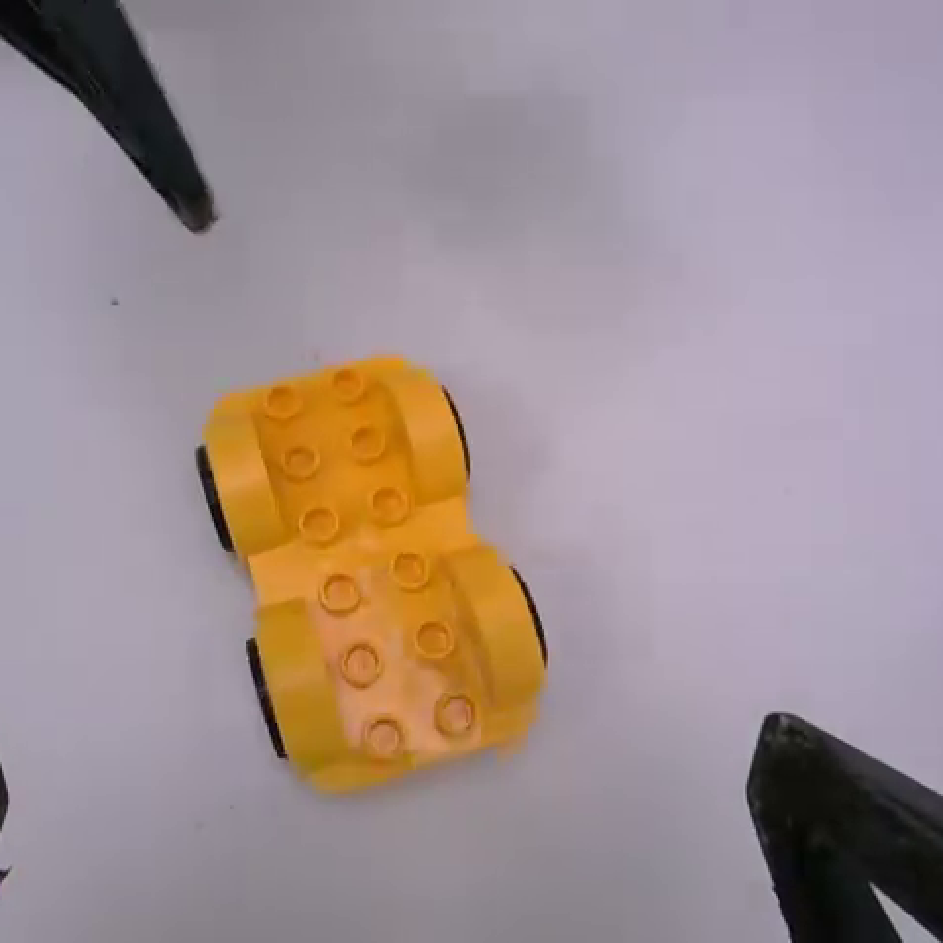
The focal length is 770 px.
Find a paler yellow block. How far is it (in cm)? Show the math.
Location: (399, 647)
Opposite edges: (319, 371), (428, 763)
Size in pixels = sqrt((428 - 319)^2 + (763 - 371)^2) = 407 px
Physical size ≈ 9.5 cm
Depth = focal length * physical size / size in pixels = 770 * 9.5 / 407 = 18.0 cm
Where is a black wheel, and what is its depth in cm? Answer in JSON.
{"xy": [203, 456], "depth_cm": 18.0}
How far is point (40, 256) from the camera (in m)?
0.23
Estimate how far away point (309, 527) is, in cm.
17.6
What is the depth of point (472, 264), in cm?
23.2
